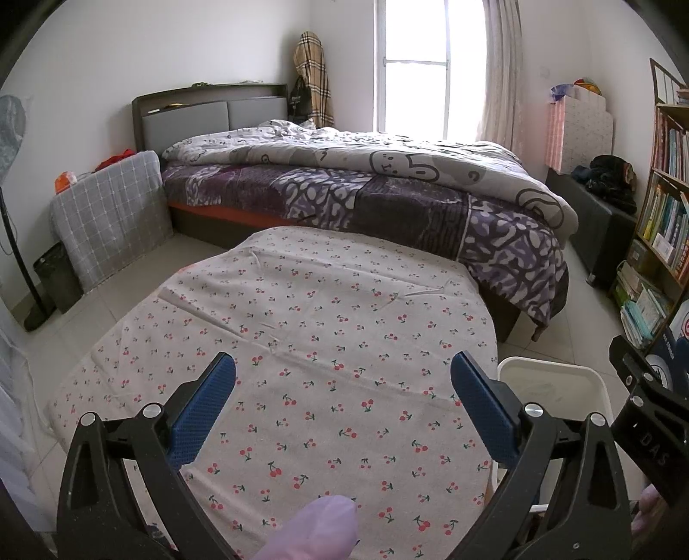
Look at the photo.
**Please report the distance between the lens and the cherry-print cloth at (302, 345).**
34.8 centimetres

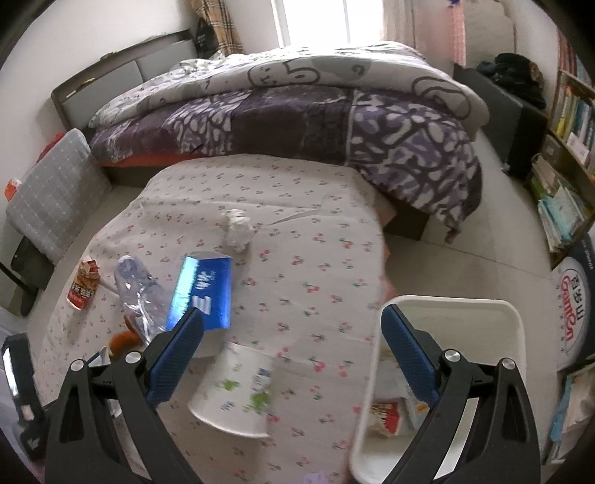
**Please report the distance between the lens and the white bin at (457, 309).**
22.3 centimetres

